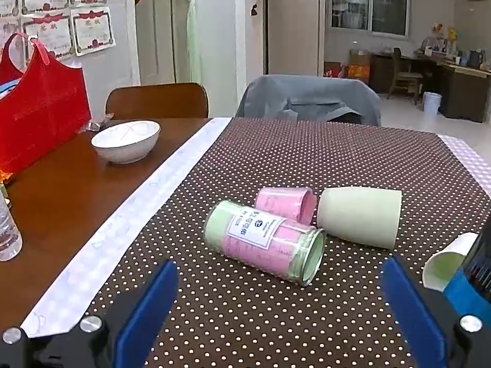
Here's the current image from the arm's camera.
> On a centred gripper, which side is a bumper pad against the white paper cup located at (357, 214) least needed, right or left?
left
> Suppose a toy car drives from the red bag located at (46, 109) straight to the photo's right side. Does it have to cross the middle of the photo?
yes
